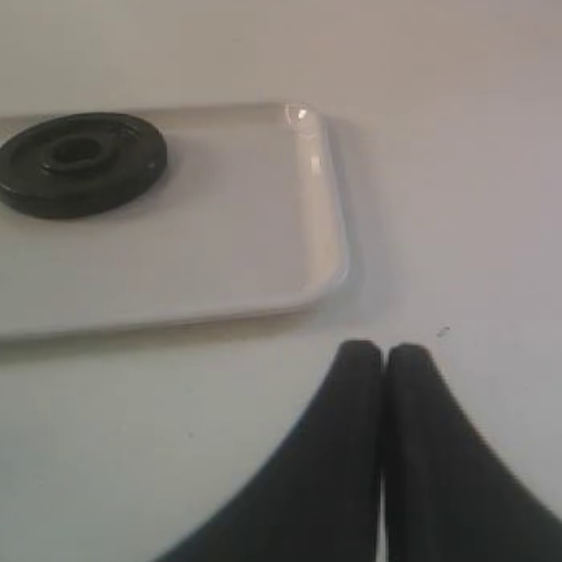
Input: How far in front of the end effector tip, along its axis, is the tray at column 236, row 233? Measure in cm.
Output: 28
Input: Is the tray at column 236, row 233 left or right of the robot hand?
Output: left
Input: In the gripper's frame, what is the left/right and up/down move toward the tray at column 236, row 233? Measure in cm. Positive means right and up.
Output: -7, -10
